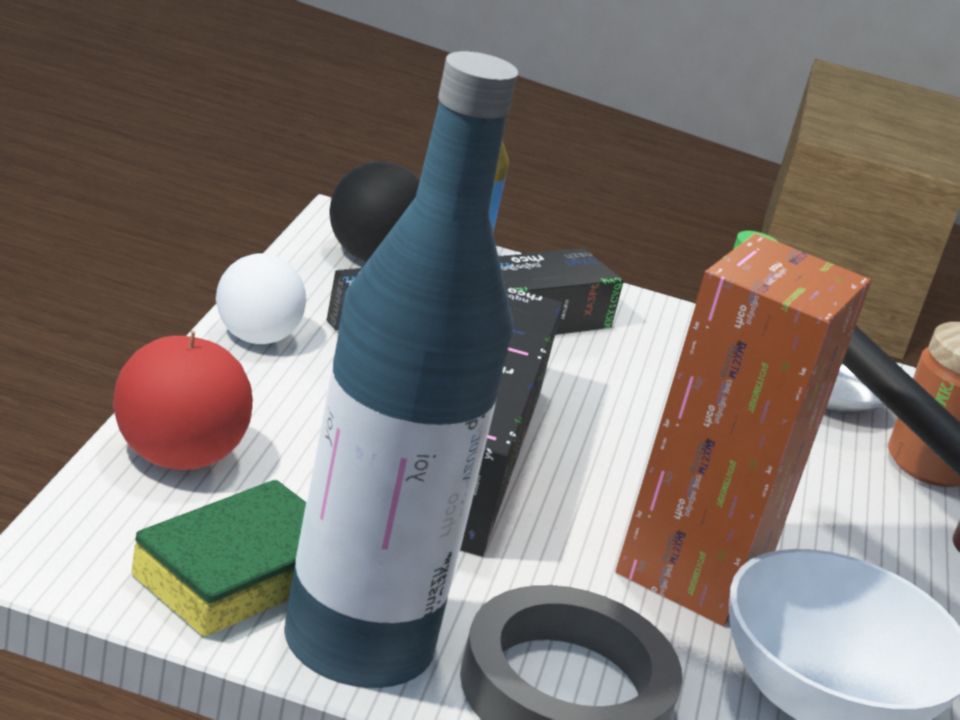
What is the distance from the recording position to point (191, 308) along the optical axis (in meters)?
2.787

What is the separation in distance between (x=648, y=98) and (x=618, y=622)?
3.352 meters

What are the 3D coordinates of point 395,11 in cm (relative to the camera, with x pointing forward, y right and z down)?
(424.8, -21.8, -89.9)

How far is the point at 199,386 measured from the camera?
0.873 m

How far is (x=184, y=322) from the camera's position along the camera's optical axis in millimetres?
2740

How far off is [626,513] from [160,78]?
290.9 centimetres

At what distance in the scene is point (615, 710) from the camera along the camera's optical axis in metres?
0.771

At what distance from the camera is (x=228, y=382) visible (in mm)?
884

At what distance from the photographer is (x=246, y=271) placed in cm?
102.0

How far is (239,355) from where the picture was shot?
3.388ft

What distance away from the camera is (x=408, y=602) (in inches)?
30.11

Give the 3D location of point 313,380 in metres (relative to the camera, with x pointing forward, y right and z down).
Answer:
(1.025, -0.104, 0.013)

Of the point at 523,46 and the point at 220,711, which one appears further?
the point at 523,46

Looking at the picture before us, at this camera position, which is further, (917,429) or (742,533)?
(917,429)

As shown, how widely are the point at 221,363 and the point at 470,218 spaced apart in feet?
0.806

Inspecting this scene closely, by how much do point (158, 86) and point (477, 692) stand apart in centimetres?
302.7

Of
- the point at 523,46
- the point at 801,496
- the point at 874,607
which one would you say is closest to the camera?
the point at 874,607
